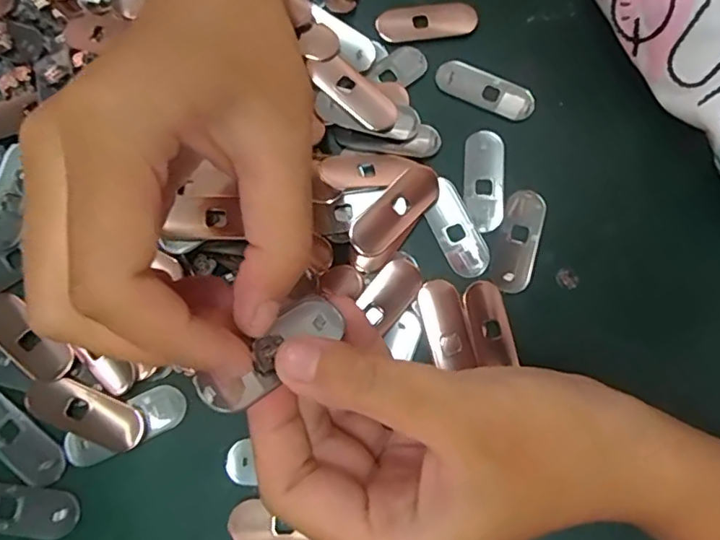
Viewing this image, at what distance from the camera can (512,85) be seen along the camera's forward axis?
280mm

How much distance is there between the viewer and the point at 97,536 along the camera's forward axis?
0.240 m

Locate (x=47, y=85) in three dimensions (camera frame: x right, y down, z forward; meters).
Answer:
(-0.145, -0.086, 0.277)

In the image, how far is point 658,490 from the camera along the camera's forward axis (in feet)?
0.548

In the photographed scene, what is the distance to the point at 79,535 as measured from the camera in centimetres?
23.9

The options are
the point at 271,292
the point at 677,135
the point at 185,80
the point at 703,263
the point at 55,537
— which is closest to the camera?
the point at 185,80

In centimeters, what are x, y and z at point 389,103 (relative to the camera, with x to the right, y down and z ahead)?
(1.4, -8.0, 27.6)

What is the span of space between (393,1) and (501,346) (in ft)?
0.600

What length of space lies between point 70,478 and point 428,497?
0.162 m

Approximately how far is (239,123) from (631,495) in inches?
6.17

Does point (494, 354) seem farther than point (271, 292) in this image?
Yes

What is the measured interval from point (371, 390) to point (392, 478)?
1.31 inches

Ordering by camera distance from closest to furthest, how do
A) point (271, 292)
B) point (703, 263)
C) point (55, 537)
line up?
1. point (271, 292)
2. point (55, 537)
3. point (703, 263)

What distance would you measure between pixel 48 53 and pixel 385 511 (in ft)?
0.865

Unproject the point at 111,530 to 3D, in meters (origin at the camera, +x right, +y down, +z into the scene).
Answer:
(-0.101, 0.106, 0.240)

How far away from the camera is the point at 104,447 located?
0.802 feet

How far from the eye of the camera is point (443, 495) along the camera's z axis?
0.518 feet

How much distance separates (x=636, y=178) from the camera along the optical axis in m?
0.296

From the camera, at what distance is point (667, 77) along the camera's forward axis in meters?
0.251

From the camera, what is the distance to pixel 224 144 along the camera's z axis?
0.518 ft

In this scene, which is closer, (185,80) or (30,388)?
(185,80)

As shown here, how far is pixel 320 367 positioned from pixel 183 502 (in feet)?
0.390
